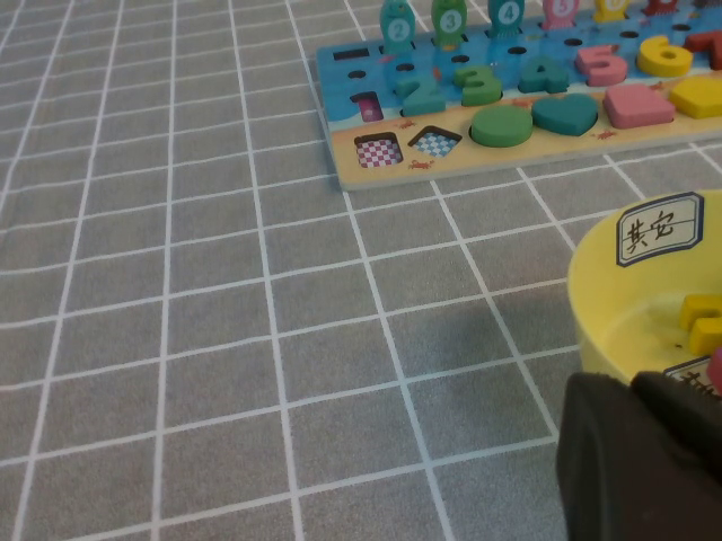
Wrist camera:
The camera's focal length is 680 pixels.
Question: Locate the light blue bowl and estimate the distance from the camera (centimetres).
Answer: This photo doesn't show any light blue bowl.

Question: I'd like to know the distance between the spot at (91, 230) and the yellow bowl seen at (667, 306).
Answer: approximately 28.8 cm

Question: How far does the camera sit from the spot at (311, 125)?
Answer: approximately 43.6 cm

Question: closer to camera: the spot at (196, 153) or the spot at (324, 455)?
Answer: the spot at (324, 455)

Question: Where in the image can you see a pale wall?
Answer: I can't see the pale wall here.

